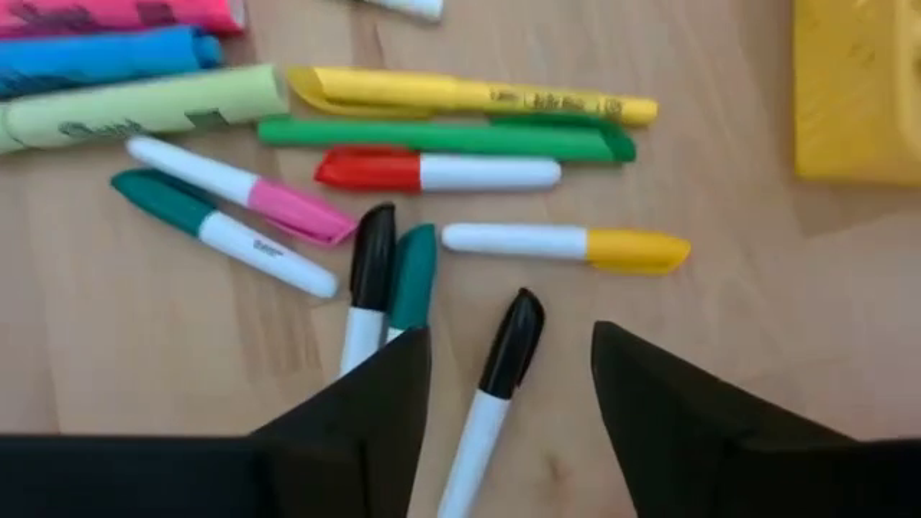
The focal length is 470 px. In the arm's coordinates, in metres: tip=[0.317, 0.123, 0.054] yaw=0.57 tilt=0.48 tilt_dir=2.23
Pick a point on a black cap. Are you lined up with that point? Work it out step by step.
Black cap: pixel (515, 340)
Spot straight below the gripper: (499, 332)
Gap right in the picture ≈ 0.005 m
Gap up in the picture ≈ -0.003 m
Picture right, in the arm's axes = (cos(yaw), sin(yaw)) = (cos(0.57), sin(0.57)) = (0.842, 0.540)
Picture up, in the arm's axes = (-sin(yaw), cos(yaw)) = (-0.540, 0.842)
Move = gap right × picture right + gap up × picture up = 0.005 × (0.842, 0.540) + (-0.003) × (-0.540, 0.842) = (0.006, 0.000) m
Target = tip + move = (0.317, 0.123) + (0.006, 0.000) = (0.323, 0.123) m
Distance to move = √(0.006² + 0.000²) = 0.006 m
Lined up (within 0.02 m)? 0.006 < 0.02, so yes
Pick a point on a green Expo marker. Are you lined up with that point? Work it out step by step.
Green Expo marker: pixel (418, 245)
Spot straight below the gripper: (499, 332)
Gap right in the picture ≈ -0.029 m
Gap up in the picture ≈ 0.029 m
Picture right, in the arm's axes = (cos(yaw), sin(yaw)) = (cos(0.57), sin(0.57)) = (0.842, 0.540)
Picture up, in the arm's axes = (-sin(yaw), cos(yaw)) = (-0.540, 0.842)
Move = gap right × picture right + gap up × picture up = -0.029 × (0.842, 0.540) + 0.029 × (-0.540, 0.842) = (-0.040, 0.009) m
Target = tip + move = (0.317, 0.123) + (-0.040, 0.009) = (0.277, 0.132) m
Distance to move = √((-0.040)² + 0.009²) = 0.041 m
Lined up (within 0.02 m)? 0.041 ≥ 0.02, so no
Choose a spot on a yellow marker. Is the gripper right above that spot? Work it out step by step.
Yellow marker: pixel (360, 92)
Spot straight below the gripper: (499, 332)
Gap right in the picture ≈ -0.050 m
Gap up in the picture ≈ 0.085 m
Picture right, in the arm's axes = (cos(yaw), sin(yaw)) = (cos(0.57), sin(0.57)) = (0.842, 0.540)
Picture up, in the arm's axes = (-sin(yaw), cos(yaw)) = (-0.540, 0.842)
Move = gap right × picture right + gap up × picture up = -0.050 × (0.842, 0.540) + 0.085 × (-0.540, 0.842) = (-0.088, 0.045) m
Target = tip + move = (0.317, 0.123) + (-0.088, 0.045) = (0.229, 0.168) m
Distance to move = √((-0.088)² + 0.045²) = 0.099 m
Lined up (within 0.02 m)? 0.099 ≥ 0.02, so no
